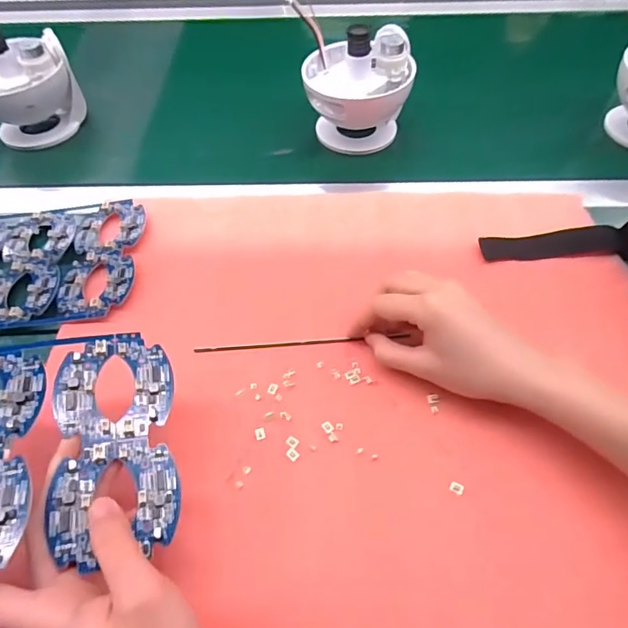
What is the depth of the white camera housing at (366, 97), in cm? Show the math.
Edges: (358, 24), (358, 154)
Actual size ≈ 14.5 cm
Apparent size = 154 - 24 = 130 px
Focal length ≈ 470 px
Depth = focal length × actual size / apparent size = 470 × 14.5 / 130 = 52.4 cm
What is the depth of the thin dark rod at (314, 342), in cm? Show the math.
Edges: (194, 351), (409, 334)
Actual size ≈ 17.3 cm
Apparent size = √((409 - 194)² + (351 - 334)²) = 216 px
Depth = focal length × actual size / apparent size = 470 × 17.3 / 216 = 37.6 cm
